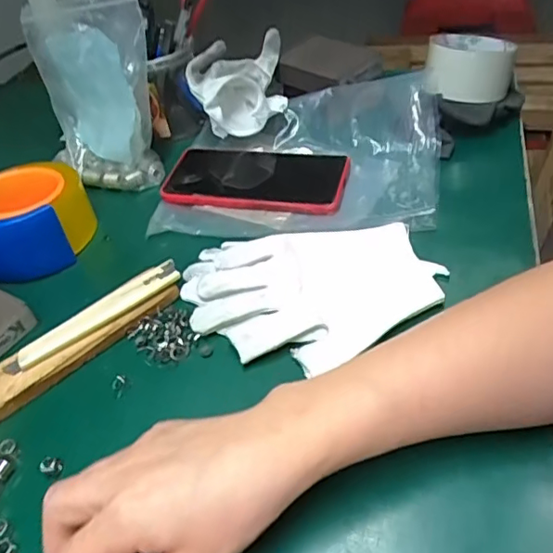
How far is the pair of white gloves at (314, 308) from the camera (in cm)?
40.2
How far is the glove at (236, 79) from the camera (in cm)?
57.9
